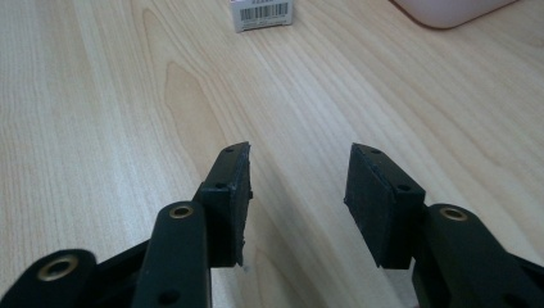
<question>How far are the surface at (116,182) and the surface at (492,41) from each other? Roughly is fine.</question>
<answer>~0.25 metres</answer>
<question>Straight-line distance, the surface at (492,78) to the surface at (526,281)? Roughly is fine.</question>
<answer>~0.17 metres</answer>
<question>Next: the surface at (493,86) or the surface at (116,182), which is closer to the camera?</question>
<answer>the surface at (116,182)</answer>
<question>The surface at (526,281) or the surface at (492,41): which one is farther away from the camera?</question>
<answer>the surface at (492,41)</answer>
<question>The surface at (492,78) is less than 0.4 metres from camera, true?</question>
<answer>yep</answer>
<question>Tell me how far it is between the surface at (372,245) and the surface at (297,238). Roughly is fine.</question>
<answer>~0.05 metres</answer>
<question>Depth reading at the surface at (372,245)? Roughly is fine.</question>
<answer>~0.08 metres</answer>
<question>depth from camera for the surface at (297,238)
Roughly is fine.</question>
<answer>~0.13 metres</answer>
